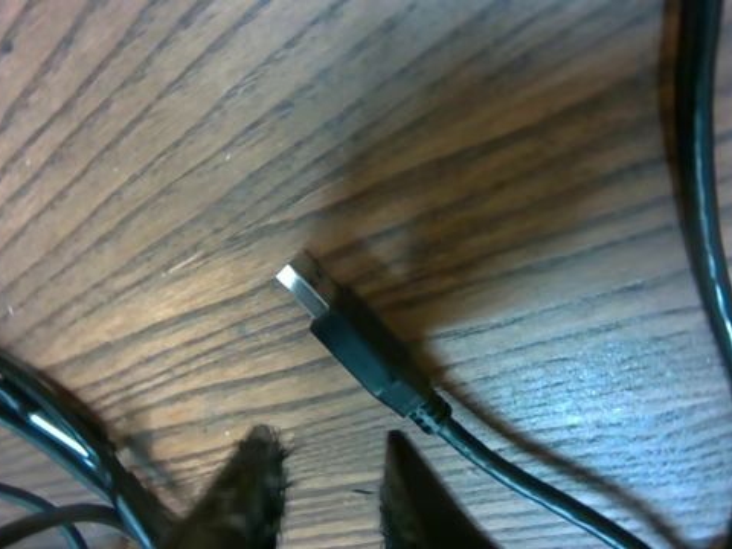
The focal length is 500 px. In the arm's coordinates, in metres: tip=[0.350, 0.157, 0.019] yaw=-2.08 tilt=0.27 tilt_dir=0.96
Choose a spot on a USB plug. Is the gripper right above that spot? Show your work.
USB plug: pixel (359, 343)
Going straight down, the gripper lands at: (359, 399)
Offset right in the image: about -0.001 m
Offset up in the image: about 0.013 m
Image right, in the arm's axes = (cos(yaw), sin(yaw)) = (cos(-2.08), sin(-2.08)) = (-0.487, -0.873)
Image up, in the arm's axes = (-sin(yaw), cos(yaw)) = (0.873, -0.487)
Move = offset right * image right + offset up * image up = -0.001 * (-0.487, -0.873) + 0.013 * (0.873, -0.487) = (0.012, -0.005) m
Goal = tip + move = (0.350, 0.157) + (0.012, -0.005) = (0.362, 0.152) m
Distance to move = sqrt(0.012^2 + (-0.005)^2) = 0.013 m
Lined up (within 0.02 m)? 0.013 < 0.02, so yes
